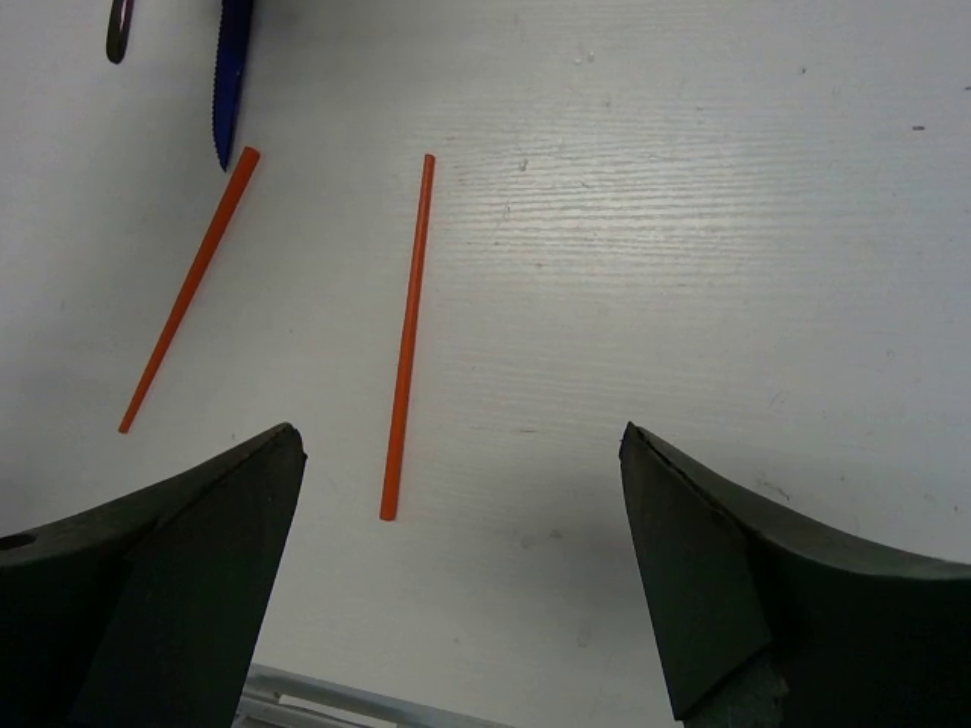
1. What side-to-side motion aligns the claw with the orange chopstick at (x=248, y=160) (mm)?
Left by 125 millimetres
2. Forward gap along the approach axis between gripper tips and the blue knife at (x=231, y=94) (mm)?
Around 238 millimetres
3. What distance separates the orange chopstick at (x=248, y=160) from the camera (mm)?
Around 322 millimetres
